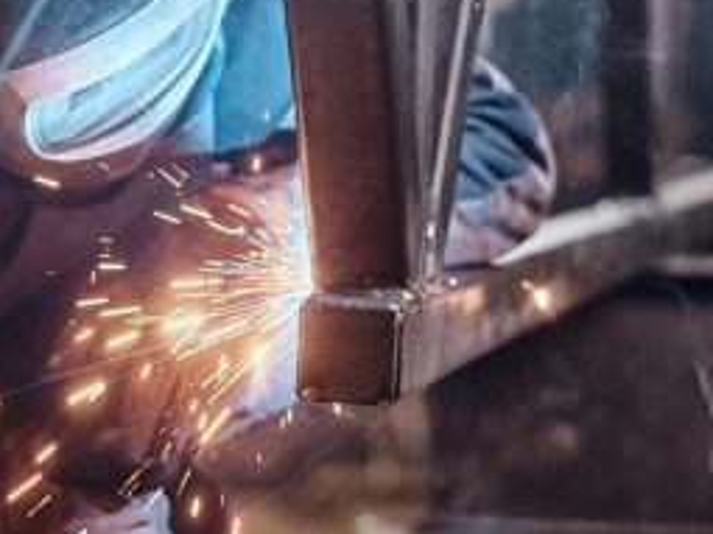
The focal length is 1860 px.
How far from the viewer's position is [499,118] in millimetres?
1685

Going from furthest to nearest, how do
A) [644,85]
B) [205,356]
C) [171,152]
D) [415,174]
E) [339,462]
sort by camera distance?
[339,462] → [644,85] → [171,152] → [205,356] → [415,174]

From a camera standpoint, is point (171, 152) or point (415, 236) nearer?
point (415, 236)

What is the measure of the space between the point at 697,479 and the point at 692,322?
226mm

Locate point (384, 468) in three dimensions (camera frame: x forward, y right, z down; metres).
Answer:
(6.27, 0.09, 0.68)

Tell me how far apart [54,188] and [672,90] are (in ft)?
4.29

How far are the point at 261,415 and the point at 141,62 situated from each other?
11.6 inches

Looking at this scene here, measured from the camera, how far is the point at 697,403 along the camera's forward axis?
240cm

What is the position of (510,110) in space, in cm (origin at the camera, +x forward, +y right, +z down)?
(170, 14, -14)

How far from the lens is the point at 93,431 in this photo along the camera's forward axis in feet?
4.41

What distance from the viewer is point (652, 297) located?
2.37 metres

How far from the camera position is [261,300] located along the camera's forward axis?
1.42 m

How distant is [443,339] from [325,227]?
15 centimetres

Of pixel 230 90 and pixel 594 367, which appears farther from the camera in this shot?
pixel 594 367

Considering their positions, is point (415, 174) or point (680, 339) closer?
point (415, 174)

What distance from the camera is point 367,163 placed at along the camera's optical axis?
1103 millimetres

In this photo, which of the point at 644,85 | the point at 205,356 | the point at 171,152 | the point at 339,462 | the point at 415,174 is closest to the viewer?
the point at 415,174

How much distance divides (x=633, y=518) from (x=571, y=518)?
81mm

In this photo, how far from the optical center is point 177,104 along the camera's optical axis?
1520 millimetres

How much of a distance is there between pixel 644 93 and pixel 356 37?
1302 millimetres

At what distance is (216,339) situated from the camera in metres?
1.40

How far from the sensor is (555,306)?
166 cm

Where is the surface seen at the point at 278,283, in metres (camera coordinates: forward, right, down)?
(1.40, -0.06, 0.01)
